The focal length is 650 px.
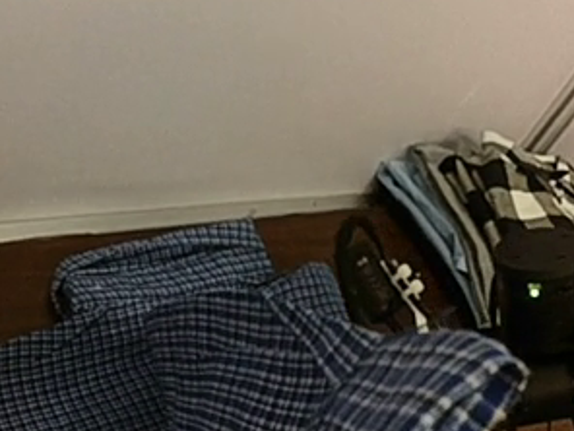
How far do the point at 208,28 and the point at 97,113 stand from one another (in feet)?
0.348

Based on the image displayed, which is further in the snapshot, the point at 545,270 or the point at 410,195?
the point at 410,195

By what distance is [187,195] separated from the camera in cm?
61.0

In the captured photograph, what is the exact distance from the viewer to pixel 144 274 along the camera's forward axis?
47.2 centimetres

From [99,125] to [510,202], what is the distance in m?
0.413

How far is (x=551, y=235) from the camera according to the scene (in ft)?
1.205

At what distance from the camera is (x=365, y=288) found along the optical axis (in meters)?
0.432

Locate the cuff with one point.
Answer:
(427, 404)

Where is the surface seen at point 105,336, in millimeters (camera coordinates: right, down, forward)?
(-122, 80, 421)

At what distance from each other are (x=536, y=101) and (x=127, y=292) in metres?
0.609

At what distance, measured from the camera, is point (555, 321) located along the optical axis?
0.348m

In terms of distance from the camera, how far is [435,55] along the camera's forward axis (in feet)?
2.095

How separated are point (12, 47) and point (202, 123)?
18.9 centimetres

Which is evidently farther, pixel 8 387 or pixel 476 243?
pixel 476 243

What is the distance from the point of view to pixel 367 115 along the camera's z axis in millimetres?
659

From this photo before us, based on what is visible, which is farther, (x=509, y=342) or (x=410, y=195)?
(x=410, y=195)

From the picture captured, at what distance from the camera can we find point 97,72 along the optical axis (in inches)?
18.01

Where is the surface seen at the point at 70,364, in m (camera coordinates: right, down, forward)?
(-0.142, 0.095, 0.403)
